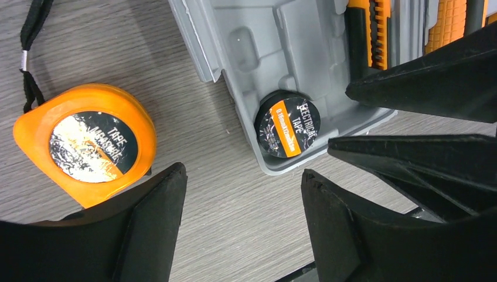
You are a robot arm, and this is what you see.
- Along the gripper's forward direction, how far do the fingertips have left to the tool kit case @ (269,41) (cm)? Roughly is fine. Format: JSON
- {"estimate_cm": 6}
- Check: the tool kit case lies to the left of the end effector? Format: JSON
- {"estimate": false}
